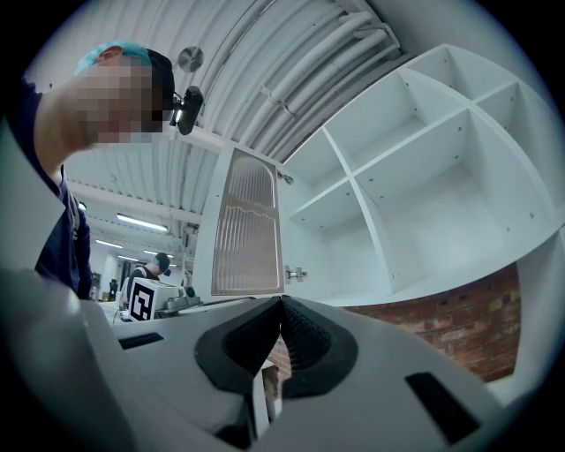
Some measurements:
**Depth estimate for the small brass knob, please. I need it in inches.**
small brass knob not found

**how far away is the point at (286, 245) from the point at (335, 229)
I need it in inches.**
10.9 in

